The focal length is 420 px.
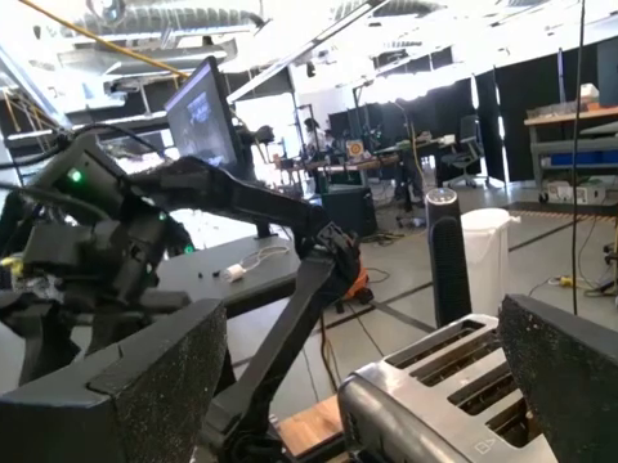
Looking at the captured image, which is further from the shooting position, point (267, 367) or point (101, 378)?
point (267, 367)

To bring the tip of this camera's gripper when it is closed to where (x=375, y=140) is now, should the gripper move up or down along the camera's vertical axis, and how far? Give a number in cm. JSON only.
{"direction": "up", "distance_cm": 112.5}

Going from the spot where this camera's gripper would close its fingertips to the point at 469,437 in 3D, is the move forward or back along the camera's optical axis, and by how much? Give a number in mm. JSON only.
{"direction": "forward", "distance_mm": 237}

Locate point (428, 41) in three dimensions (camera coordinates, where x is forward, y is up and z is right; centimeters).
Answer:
(524.5, 242.4, 152.5)

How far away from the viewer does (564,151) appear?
423.2 cm

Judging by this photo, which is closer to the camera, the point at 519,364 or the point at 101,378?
the point at 101,378

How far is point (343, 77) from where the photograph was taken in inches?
207.17

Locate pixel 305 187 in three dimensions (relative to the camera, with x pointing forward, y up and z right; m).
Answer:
(5.448, 0.577, -0.033)

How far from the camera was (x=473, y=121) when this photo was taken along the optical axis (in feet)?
16.98

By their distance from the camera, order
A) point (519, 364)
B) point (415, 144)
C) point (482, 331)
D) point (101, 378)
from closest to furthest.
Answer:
point (101, 378) < point (519, 364) < point (482, 331) < point (415, 144)

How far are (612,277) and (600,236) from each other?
90.9 cm

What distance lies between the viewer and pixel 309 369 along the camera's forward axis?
2.38m

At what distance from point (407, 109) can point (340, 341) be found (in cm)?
313.1

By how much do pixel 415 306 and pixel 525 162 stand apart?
304.9 cm

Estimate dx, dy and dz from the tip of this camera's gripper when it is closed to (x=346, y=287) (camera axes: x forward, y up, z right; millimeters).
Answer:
(503, -63, 41)

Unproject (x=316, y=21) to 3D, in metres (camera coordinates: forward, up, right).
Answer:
(4.654, 2.351, 0.085)

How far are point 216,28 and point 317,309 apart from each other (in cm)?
449.6

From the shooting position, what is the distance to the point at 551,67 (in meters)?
4.50

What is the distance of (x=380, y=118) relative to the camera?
500.6 cm

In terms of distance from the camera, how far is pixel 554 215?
4.23 m

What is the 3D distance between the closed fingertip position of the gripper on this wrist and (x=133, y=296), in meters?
0.31

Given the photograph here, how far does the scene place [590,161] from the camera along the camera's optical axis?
3896 millimetres

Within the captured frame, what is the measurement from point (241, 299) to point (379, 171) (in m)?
4.54

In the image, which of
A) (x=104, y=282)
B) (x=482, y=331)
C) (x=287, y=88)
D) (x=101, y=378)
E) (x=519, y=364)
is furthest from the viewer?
(x=287, y=88)

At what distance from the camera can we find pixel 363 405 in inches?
17.37

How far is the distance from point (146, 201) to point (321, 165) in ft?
15.90
